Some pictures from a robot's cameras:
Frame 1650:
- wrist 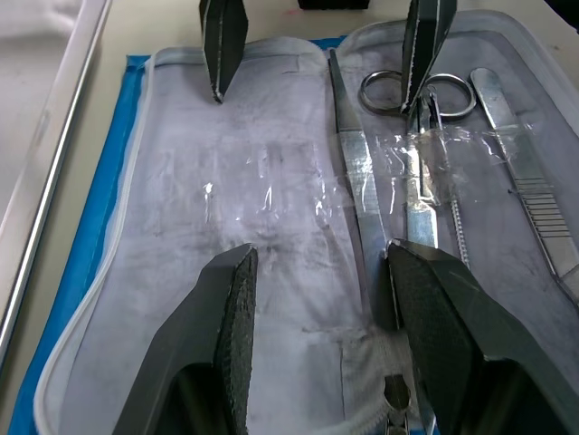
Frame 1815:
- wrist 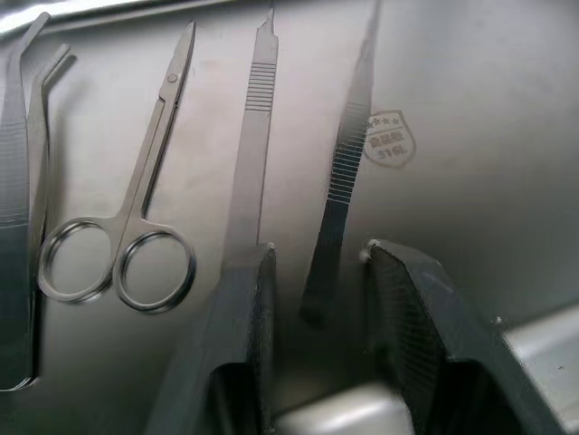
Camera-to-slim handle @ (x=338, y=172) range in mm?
Estimated at 122 millimetres.
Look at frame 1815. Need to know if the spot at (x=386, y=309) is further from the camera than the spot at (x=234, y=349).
yes
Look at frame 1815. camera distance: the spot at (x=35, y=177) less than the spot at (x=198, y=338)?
no
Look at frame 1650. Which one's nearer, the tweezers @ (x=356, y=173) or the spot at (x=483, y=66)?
Closer: the tweezers @ (x=356, y=173)
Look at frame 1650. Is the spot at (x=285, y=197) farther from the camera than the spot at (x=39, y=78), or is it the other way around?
I think the spot at (x=39, y=78).
